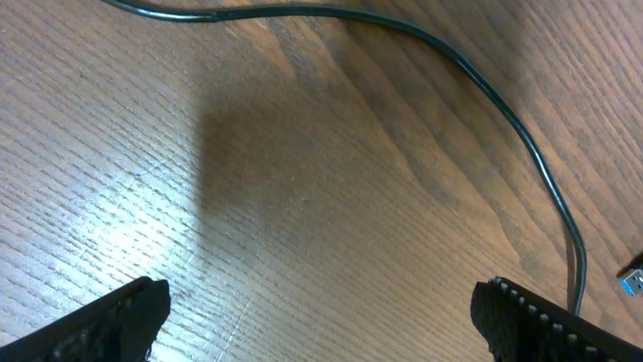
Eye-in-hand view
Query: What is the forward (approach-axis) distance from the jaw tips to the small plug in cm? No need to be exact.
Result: 9
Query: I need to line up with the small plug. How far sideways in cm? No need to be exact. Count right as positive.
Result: 19
